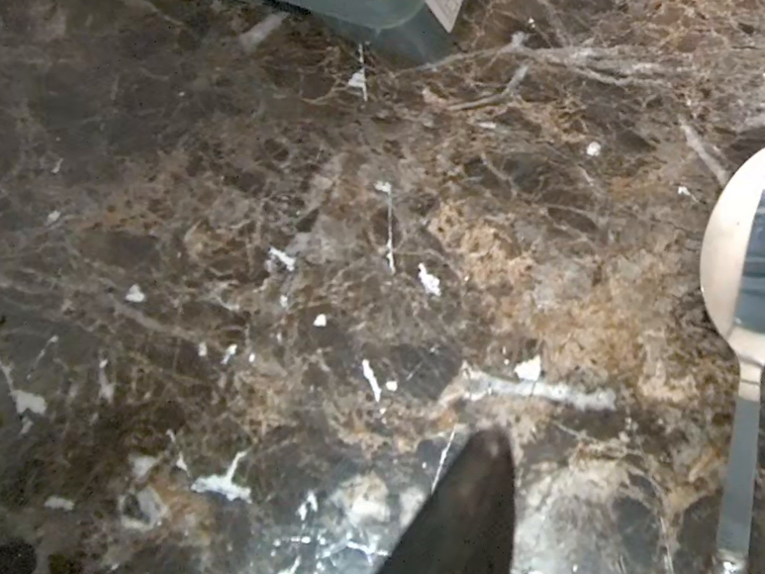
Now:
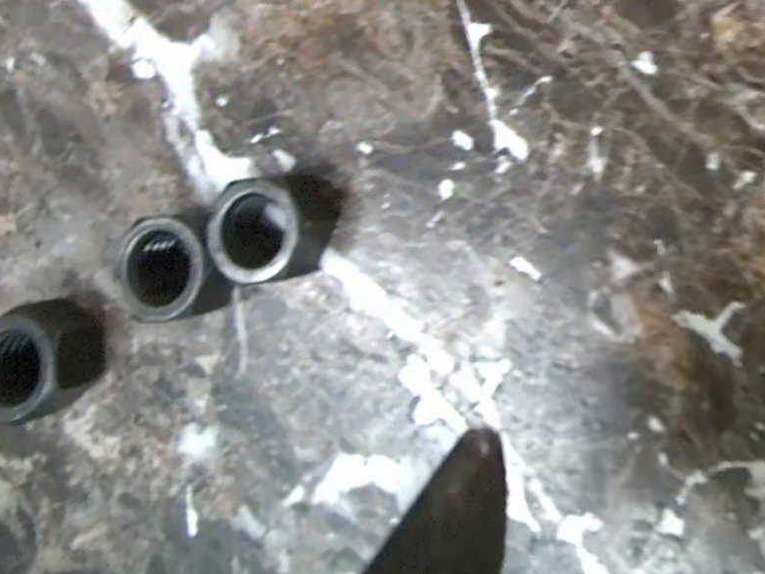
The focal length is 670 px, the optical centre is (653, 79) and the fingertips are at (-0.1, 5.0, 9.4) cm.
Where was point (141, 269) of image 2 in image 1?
out of view
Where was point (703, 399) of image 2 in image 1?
[226, 543]
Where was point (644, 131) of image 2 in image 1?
[144, 348]
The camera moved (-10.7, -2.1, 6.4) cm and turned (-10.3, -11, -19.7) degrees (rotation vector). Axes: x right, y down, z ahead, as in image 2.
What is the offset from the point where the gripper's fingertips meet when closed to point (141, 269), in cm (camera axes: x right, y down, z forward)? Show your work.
In image 1: out of view, so can't triangulate
Depth by eye ≈ 14.2 cm
Right of the camera ≈ -10.9 cm
Down from the camera ≈ 3.8 cm
From the fingertips = (right, down, depth) - fingertips = (-10.9, 3.8, 14.2) - (-0.1, 5.0, 9.4) = (-10.8, -1.2, 4.8) cm
Between the fingers? no
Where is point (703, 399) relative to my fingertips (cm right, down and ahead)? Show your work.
In image 1: (226, 543)
Lens distortion: small
Corrected for the turn = (226, 543) rotated by (10.3, 11, 19.7) degrees = (325, 232)
Shift in x = 325 - 703 = -378 px
Pixels from centre = 325 - 653 = -328 px
Depth = (focal length · move right - pixels from centre · move ahead) / shift = (670 · (-10.7) - (-328) · 6.4) / (-378) = (-7169 - (-2099.2)) / (-378) = -5069.8 / (-378) = 13.4 cm
Right of the camera ≈ 1.0 cm
Down from the camera ≈ 6.0 cm
From the fingertips = (right, down, depth) - fingertips = (1.0, 6.0, 13.4) - (-0.1, 5.0, 9.4) = (1.1, 1.0, 4.0) cm
Between the fingers? no
